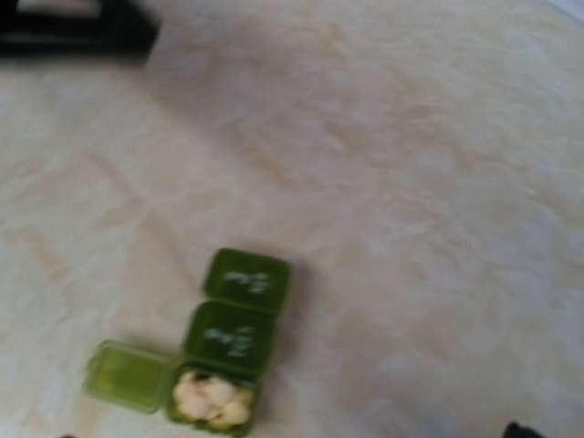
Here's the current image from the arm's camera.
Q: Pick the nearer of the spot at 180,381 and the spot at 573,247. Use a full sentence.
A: Weighing the spot at 180,381 against the spot at 573,247 for camera distance, the nearer is the spot at 180,381.
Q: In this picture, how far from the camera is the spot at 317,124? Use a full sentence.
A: The z-distance from the camera to the spot at 317,124 is 0.308 metres.
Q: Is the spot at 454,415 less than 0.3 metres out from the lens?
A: yes
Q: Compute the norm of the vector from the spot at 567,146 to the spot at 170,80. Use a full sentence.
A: The straight-line distance between the spot at 567,146 and the spot at 170,80 is 0.293 metres.
